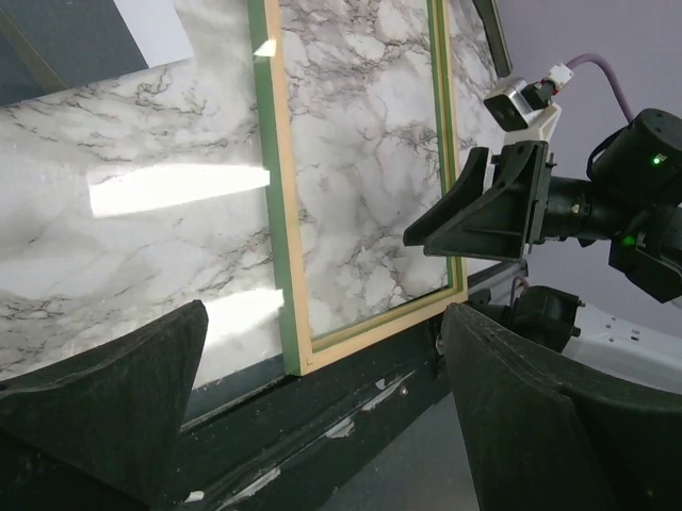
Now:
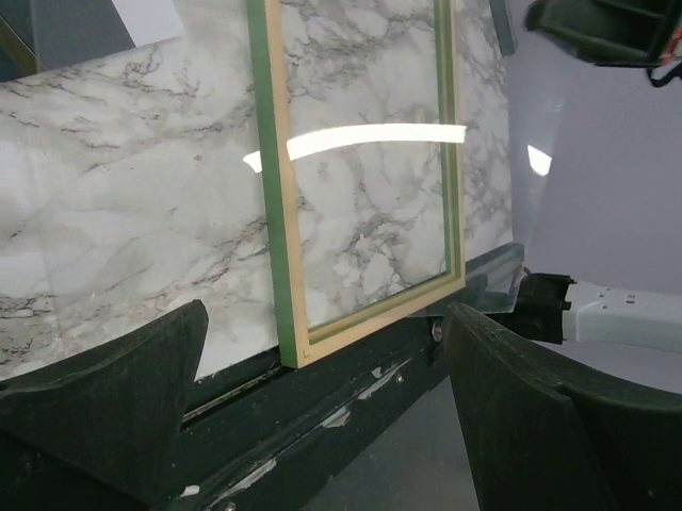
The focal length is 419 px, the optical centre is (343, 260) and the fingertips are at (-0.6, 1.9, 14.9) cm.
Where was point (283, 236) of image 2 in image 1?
[286, 245]
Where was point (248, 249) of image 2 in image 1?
[252, 259]
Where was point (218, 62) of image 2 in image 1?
[224, 83]
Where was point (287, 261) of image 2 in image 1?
[290, 269]
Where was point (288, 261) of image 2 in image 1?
[290, 269]
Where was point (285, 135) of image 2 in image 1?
[286, 150]
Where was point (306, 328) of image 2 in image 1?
[309, 336]
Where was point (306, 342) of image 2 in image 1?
[309, 350]
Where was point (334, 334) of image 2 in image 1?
[337, 343]
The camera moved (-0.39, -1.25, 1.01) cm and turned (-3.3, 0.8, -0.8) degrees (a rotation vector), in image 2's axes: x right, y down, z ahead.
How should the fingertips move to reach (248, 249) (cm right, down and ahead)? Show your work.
In image 1: (252, 259)
Lens distortion: small
With the camera's turn undone = (252, 259) rotated by (3.3, -0.8, 0.8) degrees = (246, 233)
Parallax in y = 233 − 249 = -16 px
Pixels from centre = 233 − 260 = -27 px
Depth = (focal length × move down − pixels from centre × move ahead) ÷ parallax = (419 × (-1.25) − (-27) × 1.01) ÷ (-16) = (-523.75 − (-27.27)) ÷ (-16) = -496.48 ÷ (-16) = 31.0 cm
Right of the camera = (x − centre x) × depth ÷ focal length = (248 − 343) × 31.0 ÷ 419 = -7.0 cm
Down from the camera = (y − centre y) × depth ÷ focal length = (249 − 260) × 31.0 ÷ 419 = -0.8 cm
Offset = (right, down, depth) − fingertips = (-7.0, -0.8, 31.0) − (-0.6, 1.9, 14.9) = (-6.4, -2.7, 16.1) cm
Between the fingers? no
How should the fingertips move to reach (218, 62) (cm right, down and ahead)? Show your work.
In image 1: (224, 83)
Lens distortion: small, but there's too little parallax to triangulate reliably
Depth ≈ 29.0 cm
Right of the camera ≈ -8.7 cm
Down from the camera ≈ -13.9 cm
Offset = (right, down, depth) − fingertips = (-8.7, -13.9, 29.0) − (-0.6, 1.9, 14.9) = (-8.1, -15.8, 14.1) cm
Between the fingers? no
